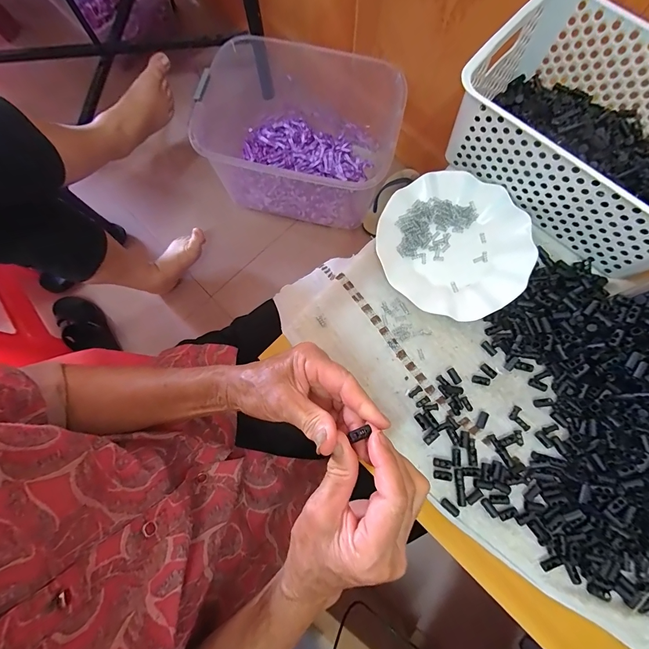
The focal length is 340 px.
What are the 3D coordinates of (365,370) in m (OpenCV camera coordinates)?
(0.048, 0.054, 0.395)

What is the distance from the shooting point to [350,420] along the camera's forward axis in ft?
0.93

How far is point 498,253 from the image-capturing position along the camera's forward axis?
1.372 ft

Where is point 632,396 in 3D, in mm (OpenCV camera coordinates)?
(318, 75, 350)

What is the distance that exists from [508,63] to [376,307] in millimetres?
357

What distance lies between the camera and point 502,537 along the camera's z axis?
0.36m

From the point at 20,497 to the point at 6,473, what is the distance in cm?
1.9

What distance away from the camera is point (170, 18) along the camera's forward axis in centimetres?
102.3

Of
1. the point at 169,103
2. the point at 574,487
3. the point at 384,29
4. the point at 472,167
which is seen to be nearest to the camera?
the point at 574,487

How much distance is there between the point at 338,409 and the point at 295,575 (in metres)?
0.13

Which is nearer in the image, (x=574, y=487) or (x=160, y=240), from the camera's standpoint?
(x=574, y=487)

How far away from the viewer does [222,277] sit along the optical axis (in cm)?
95.4

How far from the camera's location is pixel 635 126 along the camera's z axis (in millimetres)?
422

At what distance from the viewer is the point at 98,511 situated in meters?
0.29

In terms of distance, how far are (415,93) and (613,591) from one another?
91.5cm

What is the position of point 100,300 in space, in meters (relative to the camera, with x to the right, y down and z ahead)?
(-0.649, -0.070, 0.982)

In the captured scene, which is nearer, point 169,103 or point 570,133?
point 570,133

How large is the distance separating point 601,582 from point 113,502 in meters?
0.47

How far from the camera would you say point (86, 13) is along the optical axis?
3.568ft

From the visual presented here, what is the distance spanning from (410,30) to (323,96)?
36.1cm

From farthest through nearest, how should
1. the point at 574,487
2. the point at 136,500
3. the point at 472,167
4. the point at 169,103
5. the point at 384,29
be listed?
the point at 384,29
the point at 169,103
the point at 472,167
the point at 574,487
the point at 136,500

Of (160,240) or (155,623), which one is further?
(160,240)

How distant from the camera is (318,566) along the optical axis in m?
0.23
